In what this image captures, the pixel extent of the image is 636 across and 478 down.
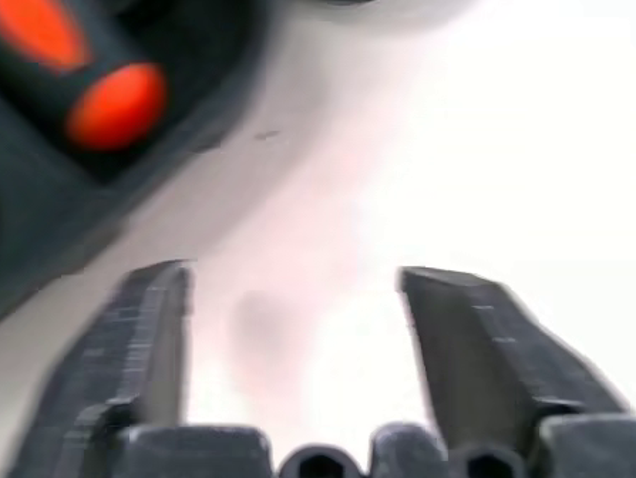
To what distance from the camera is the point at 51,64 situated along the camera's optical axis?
0.12 metres

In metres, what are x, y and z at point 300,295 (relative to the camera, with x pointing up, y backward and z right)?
(-0.014, -0.141, -0.004)

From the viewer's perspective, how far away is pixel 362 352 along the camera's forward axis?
0.14m

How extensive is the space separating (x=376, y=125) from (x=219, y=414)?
0.280 feet

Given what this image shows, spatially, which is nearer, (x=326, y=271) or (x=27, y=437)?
(x=27, y=437)

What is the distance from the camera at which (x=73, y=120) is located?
12.0cm

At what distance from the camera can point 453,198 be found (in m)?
0.15

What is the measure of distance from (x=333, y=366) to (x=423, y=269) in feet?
0.12

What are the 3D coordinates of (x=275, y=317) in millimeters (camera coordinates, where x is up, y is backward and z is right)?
(-19, -139, -11)

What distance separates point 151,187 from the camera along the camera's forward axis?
0.12 metres

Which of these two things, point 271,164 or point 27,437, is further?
point 271,164

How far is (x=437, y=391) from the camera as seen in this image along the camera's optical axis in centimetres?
9.3

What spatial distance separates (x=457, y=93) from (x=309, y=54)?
4.2 cm

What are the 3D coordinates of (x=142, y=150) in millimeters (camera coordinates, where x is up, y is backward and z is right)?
(21, -130, -41)

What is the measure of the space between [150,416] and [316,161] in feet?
0.32

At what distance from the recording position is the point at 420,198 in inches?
6.00

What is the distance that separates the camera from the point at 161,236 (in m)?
0.14

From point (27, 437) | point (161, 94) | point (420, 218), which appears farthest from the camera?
point (420, 218)

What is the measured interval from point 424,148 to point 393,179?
0.01 metres

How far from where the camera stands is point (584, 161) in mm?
163

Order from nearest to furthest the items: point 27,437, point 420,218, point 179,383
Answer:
point 27,437
point 179,383
point 420,218

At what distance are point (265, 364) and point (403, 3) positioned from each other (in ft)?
0.35
